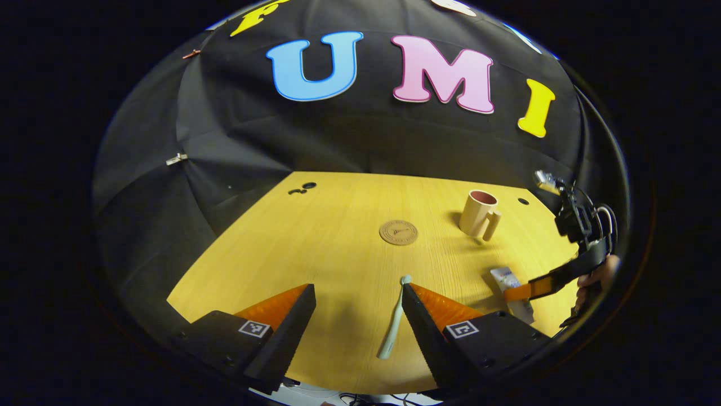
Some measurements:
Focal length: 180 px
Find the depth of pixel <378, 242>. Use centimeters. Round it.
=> About 37 centimeters
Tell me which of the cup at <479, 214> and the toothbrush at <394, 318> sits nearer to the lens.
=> The toothbrush
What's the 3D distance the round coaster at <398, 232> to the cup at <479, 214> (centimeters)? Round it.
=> About 19 centimeters
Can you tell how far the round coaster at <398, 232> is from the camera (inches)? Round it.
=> About 16 inches
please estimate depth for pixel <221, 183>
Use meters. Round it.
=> About 0.57 meters
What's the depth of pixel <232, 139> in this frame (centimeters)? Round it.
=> About 55 centimeters
